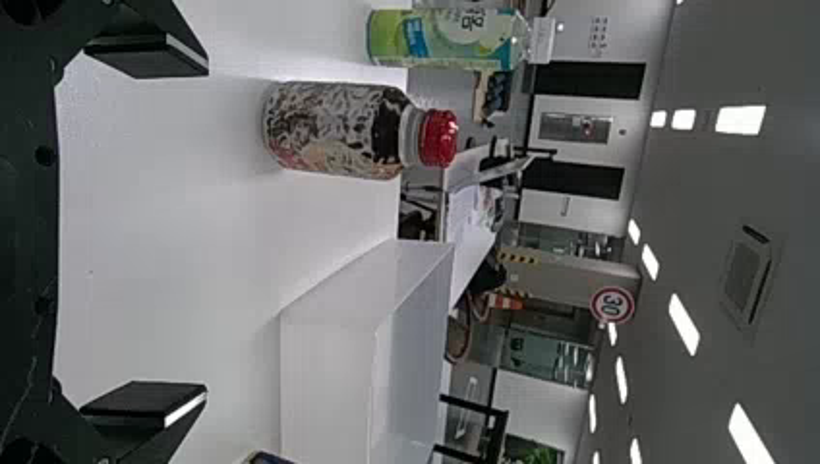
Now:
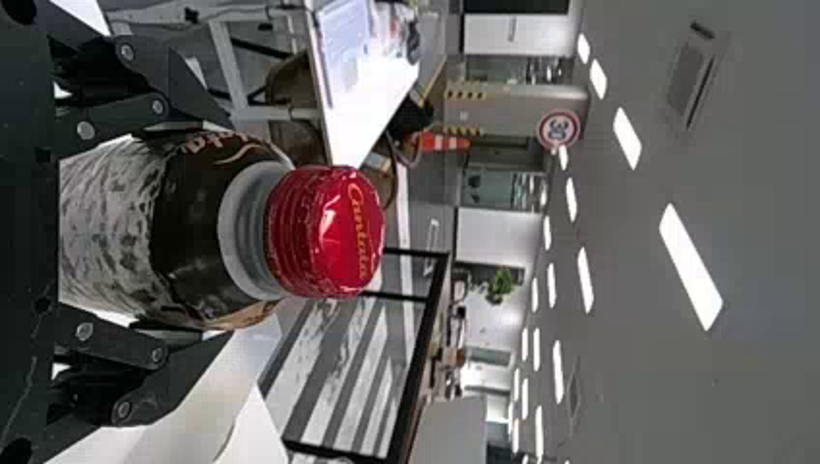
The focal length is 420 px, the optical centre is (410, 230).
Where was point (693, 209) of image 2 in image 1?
[766, 414]
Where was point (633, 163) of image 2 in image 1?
[691, 351]
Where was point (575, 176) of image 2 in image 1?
[625, 356]
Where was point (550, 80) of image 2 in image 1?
[599, 255]
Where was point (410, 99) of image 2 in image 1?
[487, 261]
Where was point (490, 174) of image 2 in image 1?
[533, 339]
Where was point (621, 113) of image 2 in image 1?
[676, 299]
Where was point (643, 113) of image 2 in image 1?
[699, 302]
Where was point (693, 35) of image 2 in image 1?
[747, 236]
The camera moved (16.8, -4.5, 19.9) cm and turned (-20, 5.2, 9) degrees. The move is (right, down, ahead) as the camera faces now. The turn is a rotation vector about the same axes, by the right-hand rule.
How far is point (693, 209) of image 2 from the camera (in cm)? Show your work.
In image 1: (766, 414)
Lens distortion: small
Without the rotation = (766, 414) rotated by (20, -5.2, -9) degrees = (697, 204)
Shift in y = 204 - 209 = -5 px, too small to triangulate
Depth by eye: about 337.7 cm
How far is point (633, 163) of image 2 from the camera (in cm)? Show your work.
In image 1: (691, 351)
Lens distortion: small
Without the rotation = (691, 351) rotated by (20, -5.2, -9) degrees = (637, 160)
Shift in x = 637 - 633 = 4 px, too small to triangulate
Depth by eye: about 484.0 cm
